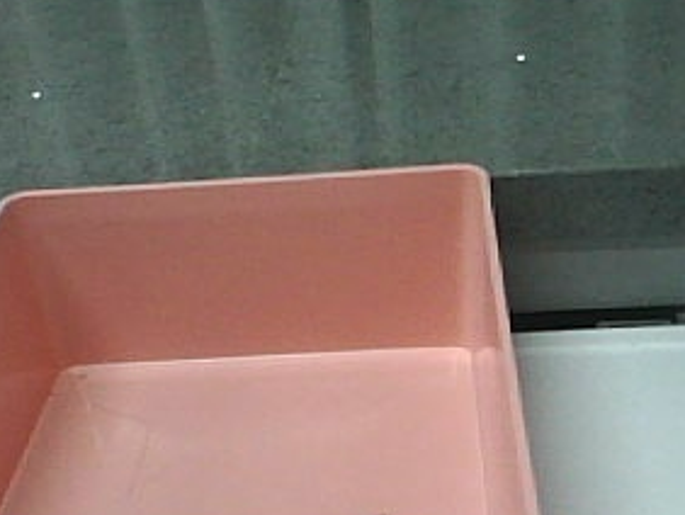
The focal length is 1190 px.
| nearer of the spot at pixel [652, 93] and the pink bin at [222, 474] | pink bin at [222, 474] |
| the pink bin at [222, 474] → the spot at pixel [538, 448] length (m) | 0.145 |
| sensor-to-spot at pixel [518, 222] distance (m) | 0.604 |
| the spot at pixel [511, 411] distance from viewpoint (m) | 0.398 |
| depth reading for the spot at pixel [538, 448] (m) | 0.543 |
| distance from camera to the spot at pixel [555, 146] (m) | 0.614 |
| depth of the spot at pixel [134, 382] (m) | 0.609 |
| the spot at pixel [134, 382] to the spot at pixel [518, 222] dist (m) | 0.212 |
